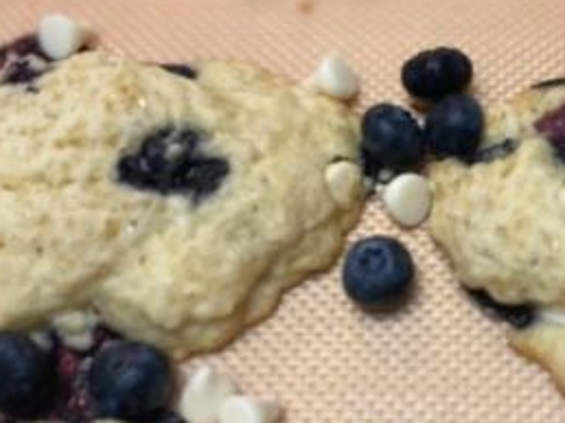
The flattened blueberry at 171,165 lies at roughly 33.9 centimeters from the camera.
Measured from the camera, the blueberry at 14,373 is 32.1 centimeters away.
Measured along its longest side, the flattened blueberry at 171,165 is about 1.8 centimeters.
